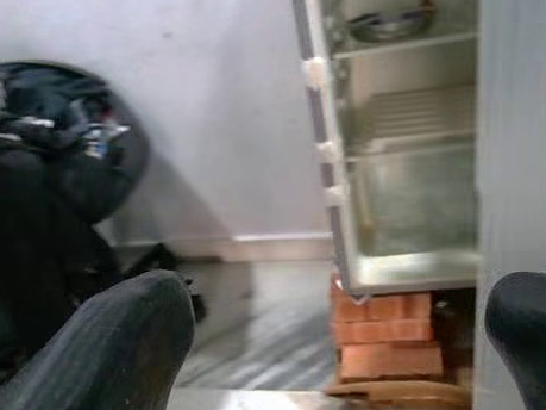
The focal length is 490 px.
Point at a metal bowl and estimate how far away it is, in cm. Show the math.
Pixel: (389, 22)
Opposite edges: (348, 30), (430, 23)
Size in the image = √((430 - 348)² + (30 - 23)²) = 82 px
Actual size ≈ 13.6 cm
Distance = focal length · actual size / size in the image = 490 · 13.6 / 82 = 81.3 cm
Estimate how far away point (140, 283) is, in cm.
9.6
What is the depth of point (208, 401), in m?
1.07
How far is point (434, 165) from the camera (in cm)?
87.2
